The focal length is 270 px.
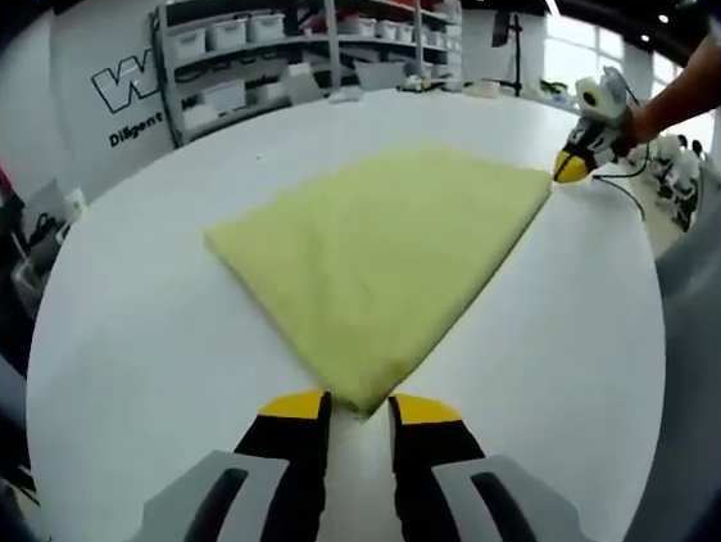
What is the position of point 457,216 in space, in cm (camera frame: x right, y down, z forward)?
(8.9, -5.0, 23.7)

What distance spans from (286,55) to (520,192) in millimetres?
3052

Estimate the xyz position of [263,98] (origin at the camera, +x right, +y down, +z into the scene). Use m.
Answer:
(-0.860, -1.522, 1.949)

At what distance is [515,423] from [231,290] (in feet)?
0.664

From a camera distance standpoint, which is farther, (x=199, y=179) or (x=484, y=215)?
(x=199, y=179)

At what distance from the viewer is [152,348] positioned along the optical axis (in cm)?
15.0

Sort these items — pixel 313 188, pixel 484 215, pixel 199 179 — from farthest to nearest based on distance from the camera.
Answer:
pixel 199 179 → pixel 313 188 → pixel 484 215

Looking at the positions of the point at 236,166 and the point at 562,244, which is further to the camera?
the point at 236,166

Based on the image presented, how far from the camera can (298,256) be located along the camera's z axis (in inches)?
8.25

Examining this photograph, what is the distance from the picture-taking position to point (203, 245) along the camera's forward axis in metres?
0.239

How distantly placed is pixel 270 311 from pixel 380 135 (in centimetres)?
41.2

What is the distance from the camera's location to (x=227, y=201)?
0.308 metres

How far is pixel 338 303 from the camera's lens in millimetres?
171

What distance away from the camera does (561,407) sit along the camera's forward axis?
102 millimetres

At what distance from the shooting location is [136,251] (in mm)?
253

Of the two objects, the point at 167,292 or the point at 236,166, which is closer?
the point at 167,292

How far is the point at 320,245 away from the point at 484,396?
161mm

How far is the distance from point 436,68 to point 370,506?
4.591 metres

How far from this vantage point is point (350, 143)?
0.435 m

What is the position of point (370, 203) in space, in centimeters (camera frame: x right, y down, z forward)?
(0.9, -6.6, 26.3)

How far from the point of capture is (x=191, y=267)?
215 millimetres

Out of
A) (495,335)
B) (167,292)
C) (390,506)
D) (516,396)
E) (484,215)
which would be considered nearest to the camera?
(390,506)

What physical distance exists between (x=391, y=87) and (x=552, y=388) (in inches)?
69.81
